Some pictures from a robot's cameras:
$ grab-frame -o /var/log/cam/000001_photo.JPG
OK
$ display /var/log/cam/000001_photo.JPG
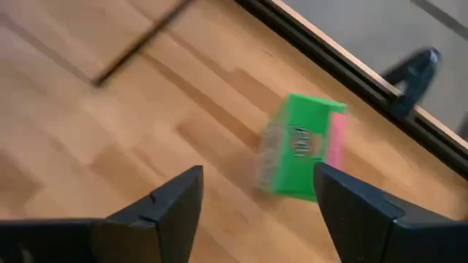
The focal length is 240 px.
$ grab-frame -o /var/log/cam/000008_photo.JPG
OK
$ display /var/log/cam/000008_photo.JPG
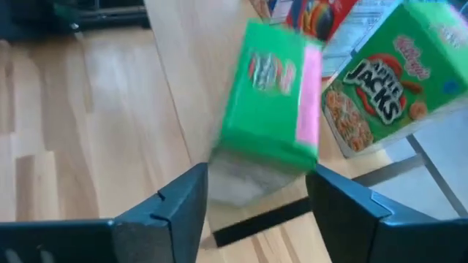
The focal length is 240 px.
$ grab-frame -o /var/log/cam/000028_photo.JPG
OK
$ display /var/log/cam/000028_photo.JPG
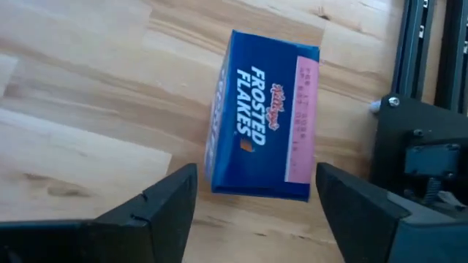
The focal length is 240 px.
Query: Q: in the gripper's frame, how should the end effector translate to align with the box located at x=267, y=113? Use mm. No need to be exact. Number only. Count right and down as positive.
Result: (2, -27)
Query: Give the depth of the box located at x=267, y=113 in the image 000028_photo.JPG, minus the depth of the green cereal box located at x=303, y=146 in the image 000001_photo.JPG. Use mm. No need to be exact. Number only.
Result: -58
